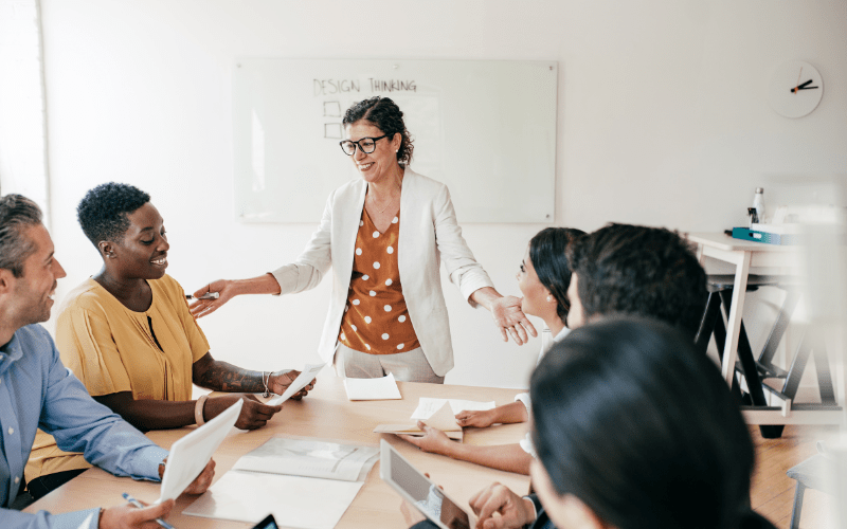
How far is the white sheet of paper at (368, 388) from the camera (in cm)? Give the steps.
Opposite edges: (345, 391), (397, 386)
Actual size ≈ 16.4 cm
Apparent size = √((397 − 345)² + (391 − 386)²) = 52 px
Focal length ≈ 580 px
Distance = focal length × actual size ÷ apparent size = 580 × 16.4 ÷ 52 = 182.9 cm
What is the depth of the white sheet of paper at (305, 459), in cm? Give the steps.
Opposite edges: (247, 453), (373, 465)
Actual size ≈ 30.0 cm
Apparent size = √((373 − 247)² + (465 − 453)²) = 127 px
Distance = focal length × actual size ÷ apparent size = 580 × 30.0 ÷ 127 = 137.0 cm
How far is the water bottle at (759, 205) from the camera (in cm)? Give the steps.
Opposite edges: (757, 187), (759, 223)
Actual size ≈ 20.9 cm
Apparent size = √((759 − 757)² + (223 − 187)²) = 36 px
Distance = focal length × actual size ÷ apparent size = 580 × 20.9 ÷ 36 = 336.7 cm
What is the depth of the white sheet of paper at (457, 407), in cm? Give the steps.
Opposite edges: (416, 407), (494, 407)
Actual size ≈ 23.2 cm
Apparent size = 494 − 416 = 78 px
Distance = focal length × actual size ÷ apparent size = 580 × 23.2 ÷ 78 = 172.5 cm
